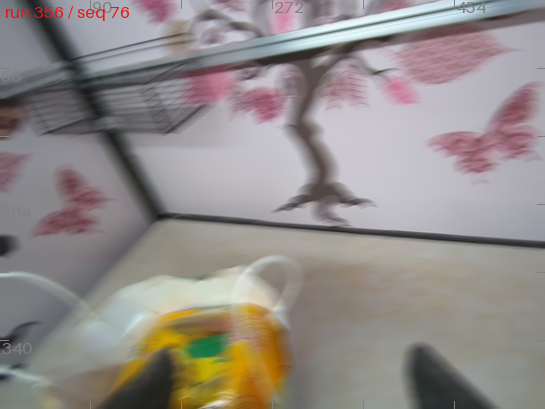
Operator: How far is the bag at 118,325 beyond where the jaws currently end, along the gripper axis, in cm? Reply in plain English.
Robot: The axial distance from the jaws to the bag at 118,325 is 15.2 cm.
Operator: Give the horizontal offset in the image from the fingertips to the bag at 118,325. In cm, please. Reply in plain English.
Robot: Measured sideways from the fingers, the position of the bag at 118,325 is 19.4 cm left.
